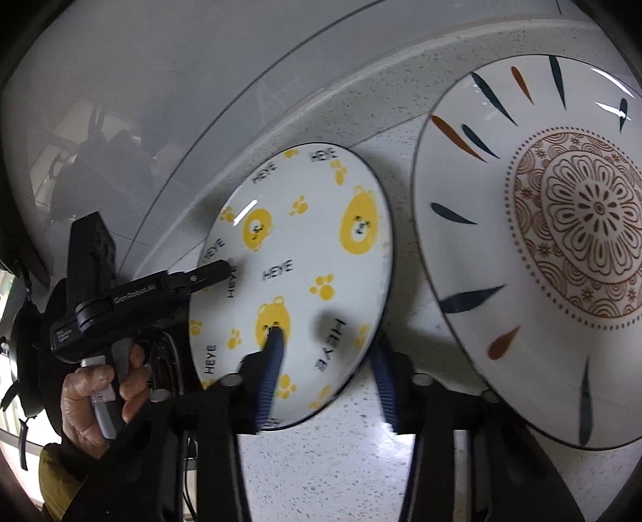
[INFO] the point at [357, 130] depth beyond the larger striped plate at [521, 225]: 0.09 m.
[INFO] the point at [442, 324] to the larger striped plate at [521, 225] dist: 0.07 m.
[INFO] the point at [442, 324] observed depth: 0.11 m.
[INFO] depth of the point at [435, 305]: 0.12 m.
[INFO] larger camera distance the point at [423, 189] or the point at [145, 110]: The point at [145, 110].
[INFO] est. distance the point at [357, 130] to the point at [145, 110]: 0.22 m.
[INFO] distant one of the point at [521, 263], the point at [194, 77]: The point at [194, 77].
